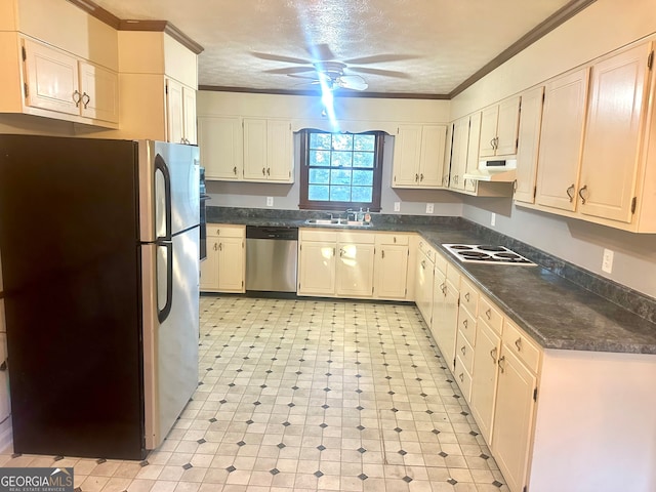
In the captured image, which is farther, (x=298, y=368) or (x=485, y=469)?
(x=298, y=368)

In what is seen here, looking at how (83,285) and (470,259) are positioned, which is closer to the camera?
(83,285)

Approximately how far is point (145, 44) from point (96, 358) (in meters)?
2.05

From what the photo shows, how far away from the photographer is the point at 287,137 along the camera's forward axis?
5234 millimetres

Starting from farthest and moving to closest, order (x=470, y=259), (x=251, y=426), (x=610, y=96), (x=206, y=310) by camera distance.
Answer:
(x=206, y=310), (x=470, y=259), (x=251, y=426), (x=610, y=96)

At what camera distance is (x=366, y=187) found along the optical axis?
5.64m

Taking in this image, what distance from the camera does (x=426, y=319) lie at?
4.42 m

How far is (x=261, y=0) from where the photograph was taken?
2.52m

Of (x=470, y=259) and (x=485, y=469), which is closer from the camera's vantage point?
(x=485, y=469)

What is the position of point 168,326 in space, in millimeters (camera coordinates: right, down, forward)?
(-862, 435, 2447)

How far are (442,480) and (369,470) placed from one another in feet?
1.21

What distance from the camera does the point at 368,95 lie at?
5.21m

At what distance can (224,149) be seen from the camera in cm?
523

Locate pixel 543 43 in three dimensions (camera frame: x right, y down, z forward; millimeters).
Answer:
(1316, -1234, 2758)

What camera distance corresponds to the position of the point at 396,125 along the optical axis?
5234 mm

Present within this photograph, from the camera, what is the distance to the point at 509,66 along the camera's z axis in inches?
129

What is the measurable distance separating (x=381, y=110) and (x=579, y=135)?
10.4 feet

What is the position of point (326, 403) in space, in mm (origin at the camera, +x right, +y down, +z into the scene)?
(-10, 1051, 3021)

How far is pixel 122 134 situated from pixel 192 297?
1274 millimetres

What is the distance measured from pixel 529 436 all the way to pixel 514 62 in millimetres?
2513

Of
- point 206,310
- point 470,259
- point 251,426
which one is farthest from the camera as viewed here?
point 206,310

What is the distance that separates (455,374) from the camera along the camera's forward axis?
327 cm

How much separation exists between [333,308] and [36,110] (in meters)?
3.51
